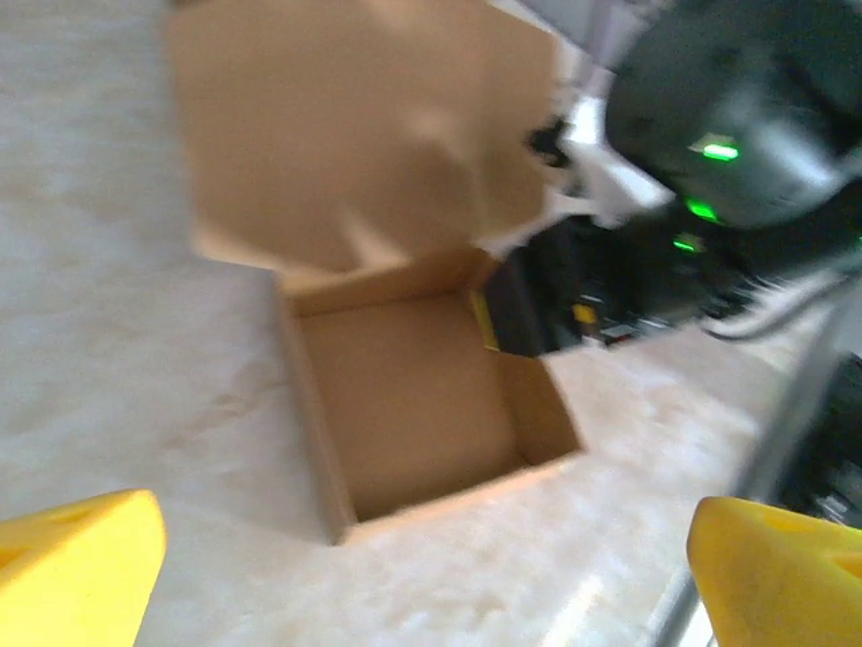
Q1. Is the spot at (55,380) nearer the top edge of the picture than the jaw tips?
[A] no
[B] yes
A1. [B] yes

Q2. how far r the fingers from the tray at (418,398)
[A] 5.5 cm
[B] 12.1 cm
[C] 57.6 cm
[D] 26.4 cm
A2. [D] 26.4 cm

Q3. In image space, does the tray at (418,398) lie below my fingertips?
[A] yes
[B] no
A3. [B] no

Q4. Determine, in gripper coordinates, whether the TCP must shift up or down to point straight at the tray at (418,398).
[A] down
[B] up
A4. [A] down

